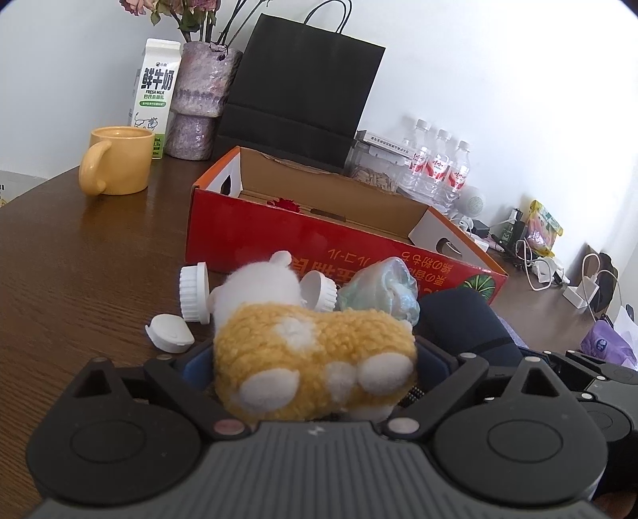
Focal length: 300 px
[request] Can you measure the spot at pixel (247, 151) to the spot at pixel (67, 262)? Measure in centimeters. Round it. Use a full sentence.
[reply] The 3D distance between the spot at pixel (247, 151) and the spot at pixel (67, 262) comes to 29 cm.
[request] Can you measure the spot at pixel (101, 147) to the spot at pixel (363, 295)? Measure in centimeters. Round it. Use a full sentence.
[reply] The 3D distance between the spot at pixel (101, 147) and the spot at pixel (363, 295) comes to 32 cm.
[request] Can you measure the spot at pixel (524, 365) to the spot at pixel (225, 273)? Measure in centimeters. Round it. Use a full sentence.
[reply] The 3D distance between the spot at pixel (524, 365) and the spot at pixel (225, 273) comes to 23 cm.
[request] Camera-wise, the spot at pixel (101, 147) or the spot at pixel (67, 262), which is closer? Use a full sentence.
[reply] Measured from the camera, the closer of the spot at pixel (101, 147) and the spot at pixel (67, 262) is the spot at pixel (67, 262).
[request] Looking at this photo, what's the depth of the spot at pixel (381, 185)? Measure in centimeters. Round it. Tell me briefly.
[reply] The depth of the spot at pixel (381, 185) is 58 cm.
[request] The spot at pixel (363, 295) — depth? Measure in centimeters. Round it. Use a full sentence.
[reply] Looking through the camera, the spot at pixel (363, 295) is about 21 cm away.
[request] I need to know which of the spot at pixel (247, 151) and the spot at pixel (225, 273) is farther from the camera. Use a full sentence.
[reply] In terms of distance to the camera, between the spot at pixel (247, 151) and the spot at pixel (225, 273) the larger belongs to the spot at pixel (247, 151).
